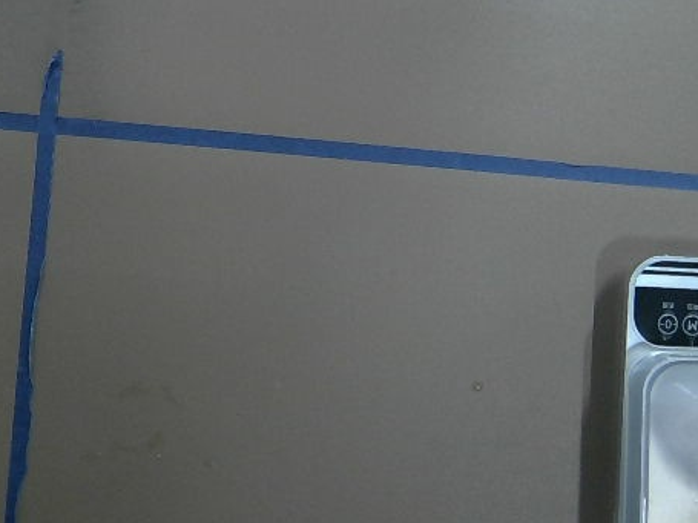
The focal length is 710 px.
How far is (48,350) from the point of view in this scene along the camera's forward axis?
15.48 inches

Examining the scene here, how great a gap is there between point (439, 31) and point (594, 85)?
3.88 inches

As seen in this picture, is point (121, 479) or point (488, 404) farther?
point (488, 404)

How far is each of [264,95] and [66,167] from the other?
11.8 centimetres

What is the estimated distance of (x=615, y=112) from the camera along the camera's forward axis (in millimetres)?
432

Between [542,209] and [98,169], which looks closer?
[98,169]

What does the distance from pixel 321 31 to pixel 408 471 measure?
0.854ft

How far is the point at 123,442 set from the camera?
0.401 metres

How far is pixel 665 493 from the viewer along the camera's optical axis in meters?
0.410

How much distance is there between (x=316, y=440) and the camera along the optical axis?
41.6cm

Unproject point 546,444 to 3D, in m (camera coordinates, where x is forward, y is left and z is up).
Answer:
(0.435, -0.116, -0.107)

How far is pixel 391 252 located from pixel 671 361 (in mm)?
164

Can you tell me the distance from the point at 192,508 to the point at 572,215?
27.8 centimetres

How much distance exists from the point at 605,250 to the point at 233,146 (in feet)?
0.748

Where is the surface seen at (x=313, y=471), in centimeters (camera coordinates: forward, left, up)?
(41.6, 2.1, -12.0)

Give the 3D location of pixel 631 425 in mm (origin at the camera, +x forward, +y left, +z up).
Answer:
(414, -158, -92)

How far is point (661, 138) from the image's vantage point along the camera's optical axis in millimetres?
436

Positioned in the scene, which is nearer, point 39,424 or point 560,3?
point 39,424

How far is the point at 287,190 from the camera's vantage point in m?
0.407

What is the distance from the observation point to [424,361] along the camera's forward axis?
42.2cm

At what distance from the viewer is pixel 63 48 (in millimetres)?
387
